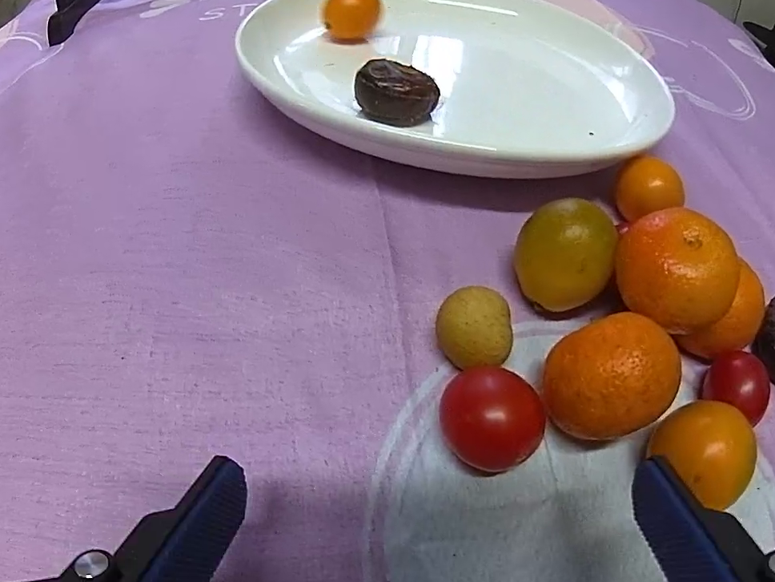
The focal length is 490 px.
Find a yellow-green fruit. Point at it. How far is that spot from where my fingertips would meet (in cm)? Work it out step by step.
Where the fingertips would meet: pixel (436, 456), depth ≈ 13.1 cm
Yellow-green fruit: pixel (474, 327), depth ≈ 15.2 cm
Ahead = object depth - fingertip depth = 15.2 - 13.1 = 2.1 cm
Right of the fingertips ≈ 1.1 cm
Down from the fingertips ≈ -3.5 cm
Straight-line distance = √(ahead² + right² + down²) = √(2.1² + 1.1² + (-3.5)²) = 4.2 cm
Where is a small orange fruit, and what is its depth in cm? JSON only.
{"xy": [351, 13], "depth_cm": 26.1}
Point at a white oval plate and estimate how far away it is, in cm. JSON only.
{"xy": [574, 121], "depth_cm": 25.7}
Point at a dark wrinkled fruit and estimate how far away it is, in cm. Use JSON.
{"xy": [398, 93], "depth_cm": 21.1}
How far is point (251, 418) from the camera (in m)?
0.144
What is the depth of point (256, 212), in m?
0.191
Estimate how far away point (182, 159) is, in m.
0.203
